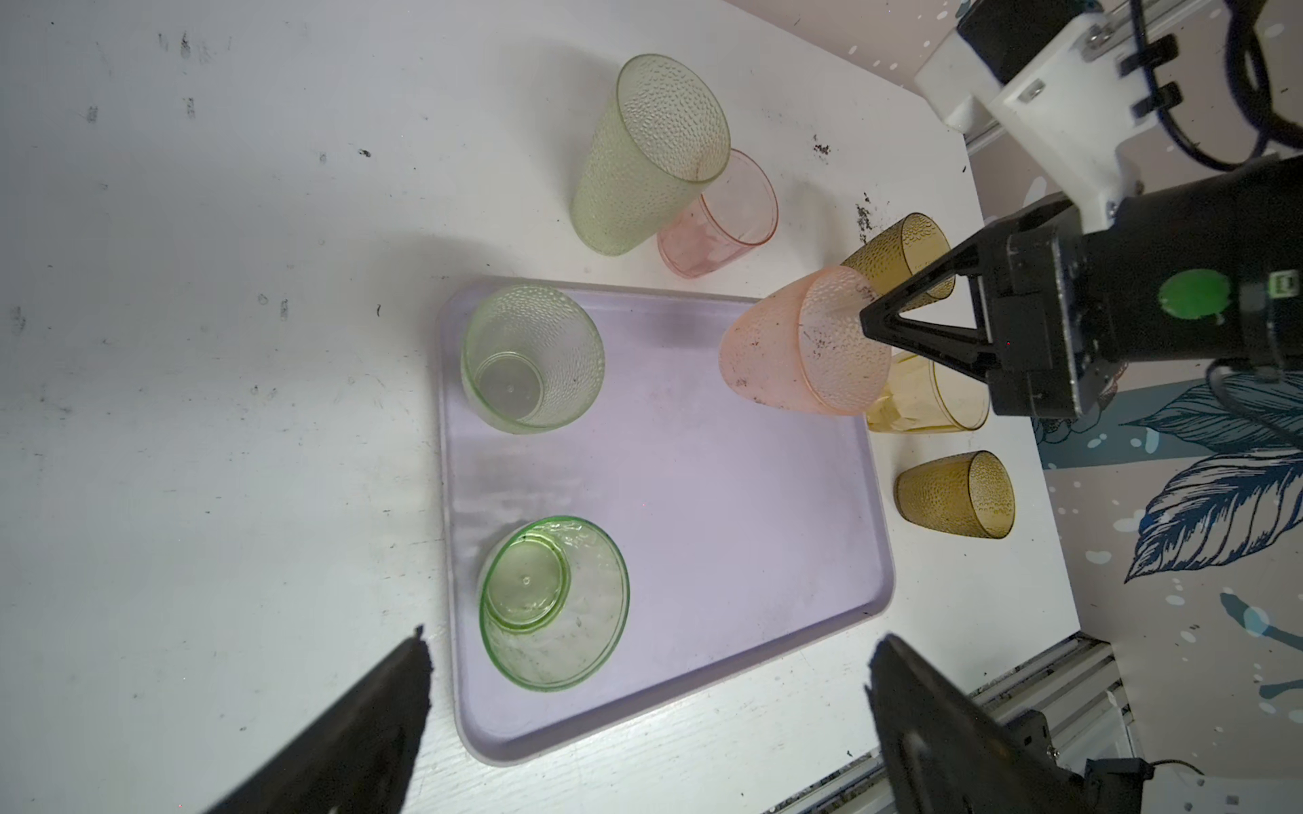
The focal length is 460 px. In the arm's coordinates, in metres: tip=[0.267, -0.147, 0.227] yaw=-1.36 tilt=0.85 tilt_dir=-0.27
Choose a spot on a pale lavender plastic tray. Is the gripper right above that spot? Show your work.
Pale lavender plastic tray: at (730, 490)
Spot straight below the gripper: (477, 576)
Offset right in the picture ≈ 0.190 m
Offset up in the picture ≈ 0.053 m
Picture right, in the arm's axes = (cos(yaw), sin(yaw)) = (cos(-1.36), sin(-1.36)) = (0.209, -0.978)
Picture up, in the arm's axes = (-sin(yaw), cos(yaw)) = (0.978, 0.209)
Move = offset right * picture right + offset up * picture up = 0.190 * (0.209, -0.978) + 0.053 * (0.978, 0.209) = (0.092, -0.175) m
Goal = tip + move = (0.267, -0.147) + (0.092, -0.175) = (0.359, -0.322) m
Length of the move = sqrt(0.092^2 + (-0.175)^2) = 0.198 m
Lined up (within 0.02 m)? 0.198 >= 0.02, so no
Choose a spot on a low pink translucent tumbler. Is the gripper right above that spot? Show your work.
Low pink translucent tumbler: at (721, 244)
Spot straight below the gripper: (477, 576)
Offset right in the picture ≈ 0.140 m
Offset up in the picture ≈ 0.211 m
Picture right, in the arm's axes = (cos(yaw), sin(yaw)) = (cos(-1.36), sin(-1.36)) = (0.209, -0.978)
Picture up, in the arm's axes = (-sin(yaw), cos(yaw)) = (0.978, 0.209)
Move = offset right * picture right + offset up * picture up = 0.140 * (0.209, -0.978) + 0.211 * (0.978, 0.209) = (0.236, -0.093) m
Goal = tip + move = (0.267, -0.147) + (0.236, -0.093) = (0.503, -0.240) m
Length of the move = sqrt(0.236^2 + (-0.093)^2) = 0.254 m
Lined up (within 0.02 m)? 0.254 >= 0.02, so no
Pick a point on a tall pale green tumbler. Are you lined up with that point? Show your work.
Tall pale green tumbler: at (653, 188)
Spot straight below the gripper: (477, 576)
Offset right in the picture ≈ 0.067 m
Offset up in the picture ≈ 0.207 m
Picture right, in the arm's axes = (cos(yaw), sin(yaw)) = (cos(-1.36), sin(-1.36)) = (0.209, -0.978)
Picture up, in the arm's axes = (-sin(yaw), cos(yaw)) = (0.978, 0.209)
Move = offset right * picture right + offset up * picture up = 0.067 * (0.209, -0.978) + 0.207 * (0.978, 0.209) = (0.216, -0.022) m
Goal = tip + move = (0.267, -0.147) + (0.216, -0.022) = (0.483, -0.169) m
Length of the move = sqrt(0.216^2 + (-0.022)^2) = 0.217 m
Lined up (within 0.02 m)? 0.217 >= 0.02, so no
